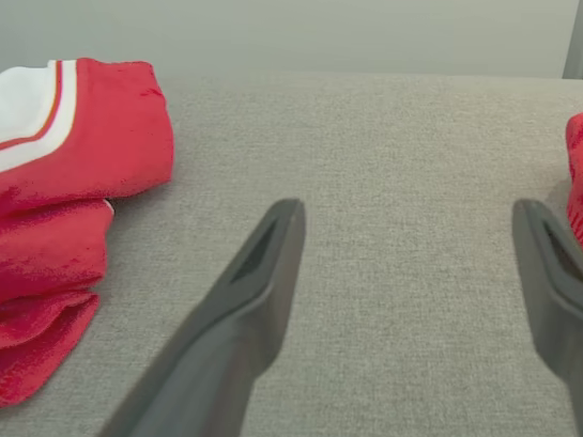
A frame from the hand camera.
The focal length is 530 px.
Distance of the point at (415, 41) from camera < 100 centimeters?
Yes.
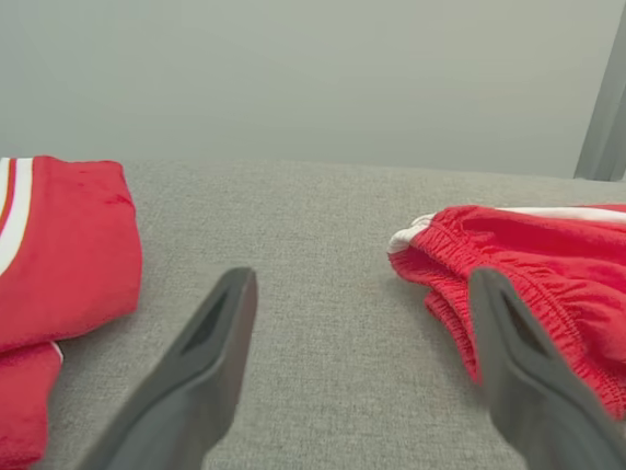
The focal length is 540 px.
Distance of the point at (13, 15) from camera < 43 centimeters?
No.
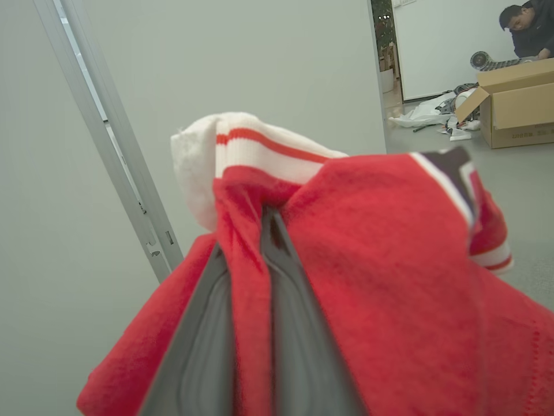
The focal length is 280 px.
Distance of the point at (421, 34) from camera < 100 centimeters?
No.
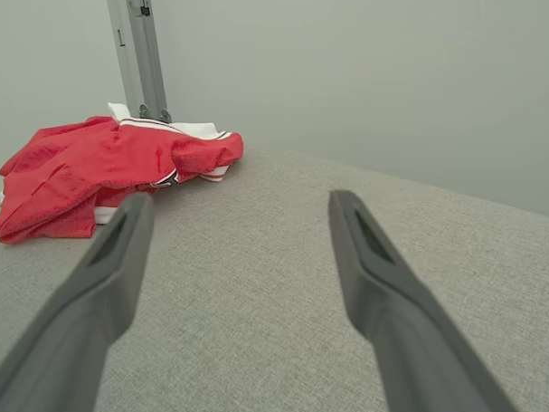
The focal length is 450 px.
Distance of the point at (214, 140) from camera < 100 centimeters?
Yes.
